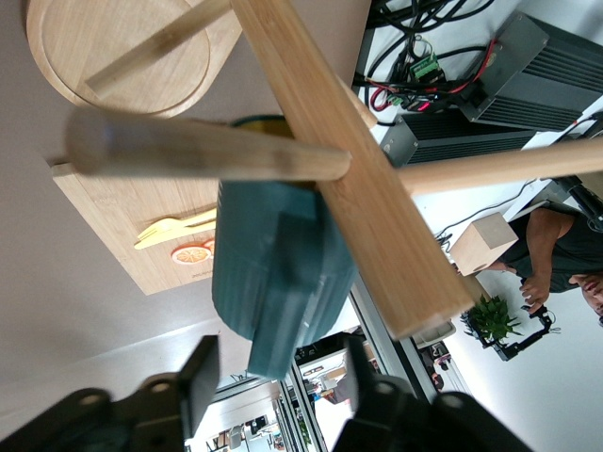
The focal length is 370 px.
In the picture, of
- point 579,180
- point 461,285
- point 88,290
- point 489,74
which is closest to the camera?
point 461,285

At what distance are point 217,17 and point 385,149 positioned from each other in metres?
0.407

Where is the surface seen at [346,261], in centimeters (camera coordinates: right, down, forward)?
(1.5, 1.1, 13.3)

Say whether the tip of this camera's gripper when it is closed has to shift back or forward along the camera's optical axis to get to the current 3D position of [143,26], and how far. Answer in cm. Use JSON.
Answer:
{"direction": "forward", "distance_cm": 11.0}

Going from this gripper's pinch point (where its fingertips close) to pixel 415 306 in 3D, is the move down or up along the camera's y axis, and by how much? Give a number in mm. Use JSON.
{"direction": "up", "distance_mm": 43}

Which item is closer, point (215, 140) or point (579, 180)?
point (215, 140)

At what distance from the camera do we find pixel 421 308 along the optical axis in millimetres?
92

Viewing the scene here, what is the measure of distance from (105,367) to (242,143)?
1019 mm

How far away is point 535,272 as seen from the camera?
146.1 centimetres

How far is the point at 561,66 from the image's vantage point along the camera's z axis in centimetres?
44.9

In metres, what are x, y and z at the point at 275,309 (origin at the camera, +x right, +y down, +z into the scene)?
(-0.010, 0.029, 0.132)

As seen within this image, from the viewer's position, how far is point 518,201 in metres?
1.023

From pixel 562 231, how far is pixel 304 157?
1777 millimetres

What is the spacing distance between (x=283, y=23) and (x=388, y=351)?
385 millimetres

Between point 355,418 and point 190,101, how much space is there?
0.326 m

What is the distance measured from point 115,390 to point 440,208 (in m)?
1.071

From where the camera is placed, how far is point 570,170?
0.114 meters

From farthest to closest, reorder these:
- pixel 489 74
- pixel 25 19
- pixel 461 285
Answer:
pixel 489 74 → pixel 25 19 → pixel 461 285

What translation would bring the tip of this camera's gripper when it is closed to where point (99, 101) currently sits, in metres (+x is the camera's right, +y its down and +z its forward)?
(-0.166, -0.173, 0.148)

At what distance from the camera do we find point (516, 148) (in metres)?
0.592

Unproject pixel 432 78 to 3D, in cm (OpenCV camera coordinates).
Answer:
(15.5, -18.3, 43.9)

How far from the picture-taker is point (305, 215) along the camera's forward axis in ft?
0.414

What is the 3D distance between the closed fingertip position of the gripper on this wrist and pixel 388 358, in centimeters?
30.0

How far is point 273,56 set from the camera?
13.4 cm

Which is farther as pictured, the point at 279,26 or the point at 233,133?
the point at 279,26

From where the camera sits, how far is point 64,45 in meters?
0.266

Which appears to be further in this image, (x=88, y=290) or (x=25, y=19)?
(x=88, y=290)
